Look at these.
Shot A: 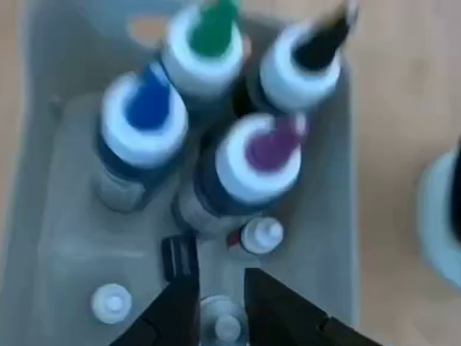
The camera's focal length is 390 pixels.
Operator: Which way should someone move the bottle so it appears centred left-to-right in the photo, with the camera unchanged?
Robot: right
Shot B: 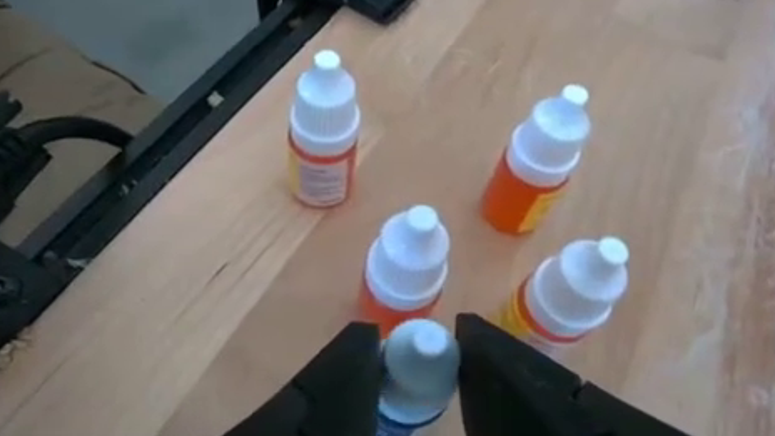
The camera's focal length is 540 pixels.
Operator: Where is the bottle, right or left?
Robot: right
